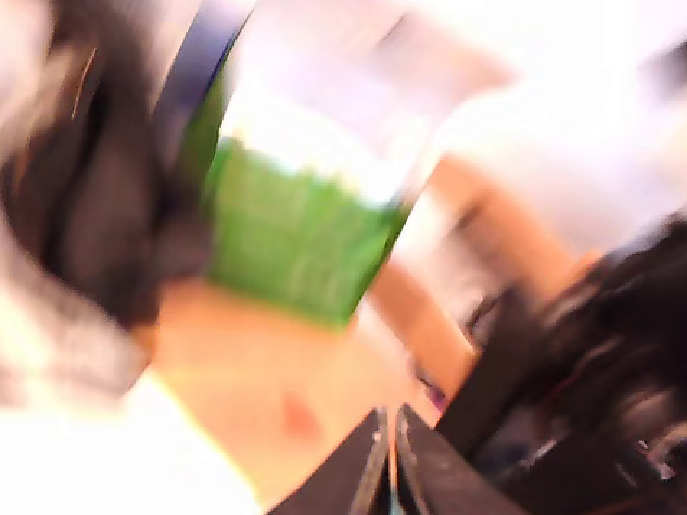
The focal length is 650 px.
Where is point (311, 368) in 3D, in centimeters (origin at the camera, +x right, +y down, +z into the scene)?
(-2.5, 8.7, 50.7)

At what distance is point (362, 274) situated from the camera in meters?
0.539

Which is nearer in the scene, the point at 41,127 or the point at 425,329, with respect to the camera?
the point at 41,127

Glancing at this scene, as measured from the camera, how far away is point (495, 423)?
0.608ft

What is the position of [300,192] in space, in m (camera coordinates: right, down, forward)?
(-0.031, -0.047, 0.474)

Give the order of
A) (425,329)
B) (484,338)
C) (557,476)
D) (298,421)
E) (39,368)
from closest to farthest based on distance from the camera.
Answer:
(557,476) → (484,338) → (39,368) → (298,421) → (425,329)

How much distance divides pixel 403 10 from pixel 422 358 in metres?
0.357

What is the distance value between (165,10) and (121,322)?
0.239m

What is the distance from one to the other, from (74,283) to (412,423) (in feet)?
0.929

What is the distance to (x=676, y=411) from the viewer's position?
170 mm

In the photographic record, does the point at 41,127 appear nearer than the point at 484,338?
No

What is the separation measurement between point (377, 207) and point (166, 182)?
6.43 inches

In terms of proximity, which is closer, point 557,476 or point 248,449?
point 557,476

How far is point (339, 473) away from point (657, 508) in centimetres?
10.4

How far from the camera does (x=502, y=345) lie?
187mm

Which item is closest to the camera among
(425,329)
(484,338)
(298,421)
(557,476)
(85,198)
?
(557,476)

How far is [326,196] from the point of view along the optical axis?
0.483 meters

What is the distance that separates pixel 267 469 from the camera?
38.1 cm

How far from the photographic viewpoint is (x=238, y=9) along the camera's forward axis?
50.4 centimetres

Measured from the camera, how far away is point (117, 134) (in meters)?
0.404

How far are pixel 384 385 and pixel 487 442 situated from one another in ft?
1.192

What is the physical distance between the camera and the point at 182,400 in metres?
0.393

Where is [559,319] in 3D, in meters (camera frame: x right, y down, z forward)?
(0.064, 0.018, 0.190)
